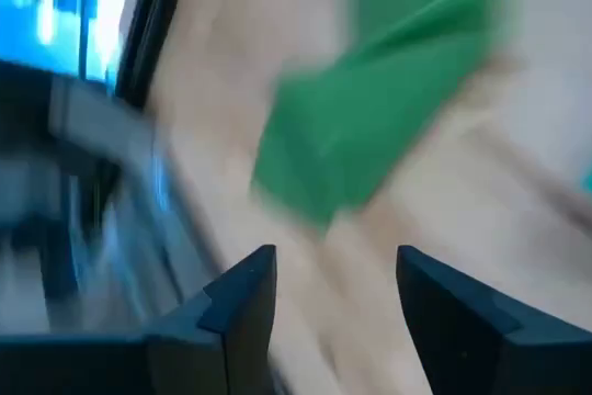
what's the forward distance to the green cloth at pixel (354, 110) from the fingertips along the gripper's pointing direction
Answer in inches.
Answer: 5.0 inches
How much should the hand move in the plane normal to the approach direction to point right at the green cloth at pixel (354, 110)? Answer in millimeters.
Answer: 19 millimeters right and 30 millimeters up
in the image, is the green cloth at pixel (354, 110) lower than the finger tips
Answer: no
